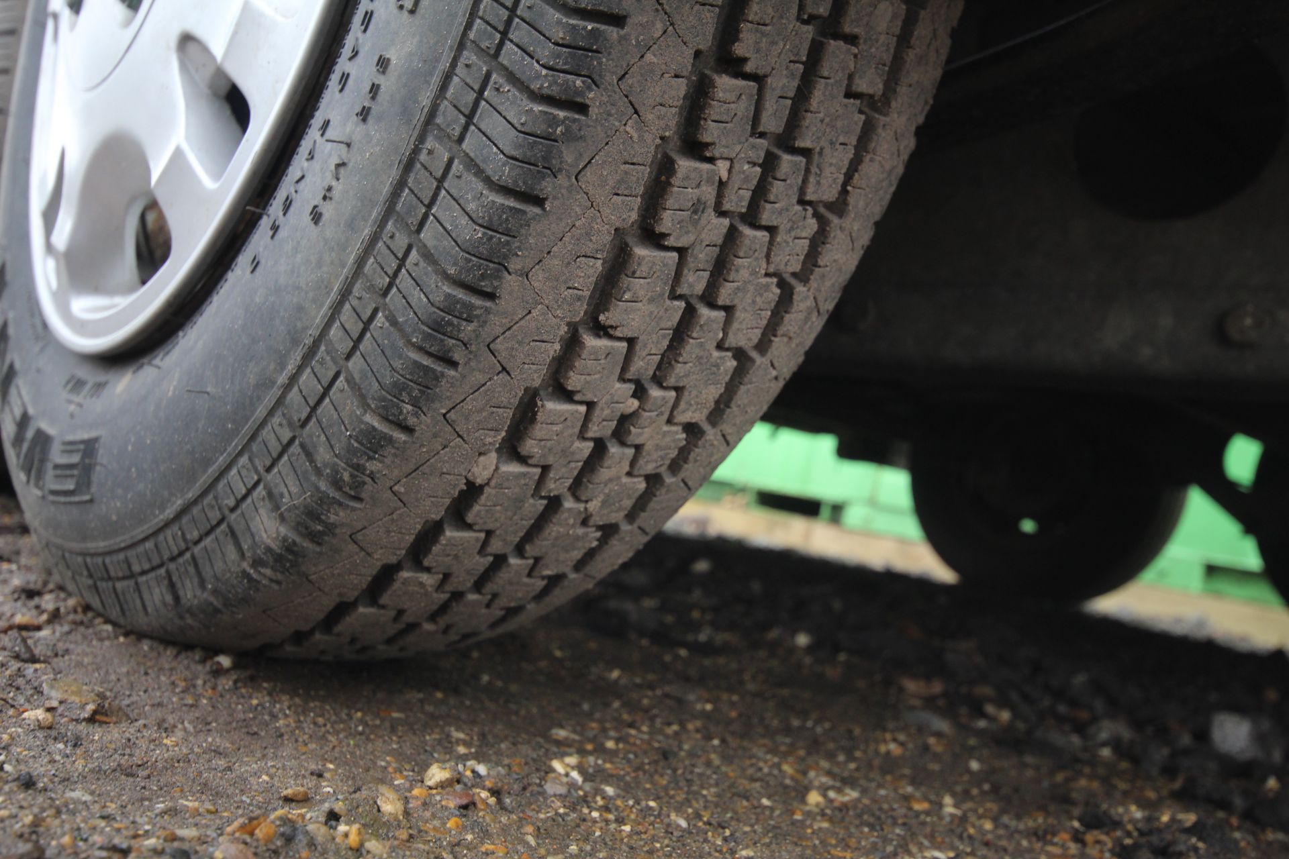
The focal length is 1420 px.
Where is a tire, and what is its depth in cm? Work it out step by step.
Pixel: (1043, 521)
Endpoints: (914, 492), (1175, 525)
Apparent size = √((1175 - 914)² + (525 - 492)²) = 263 px
True size ≈ 55.0 cm
Depth = focal length × true size / apparent size = 1420 × 55.0 / 263 = 297.0 cm
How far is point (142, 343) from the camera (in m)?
1.69
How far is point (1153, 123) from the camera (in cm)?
197.8
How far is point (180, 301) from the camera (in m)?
1.64
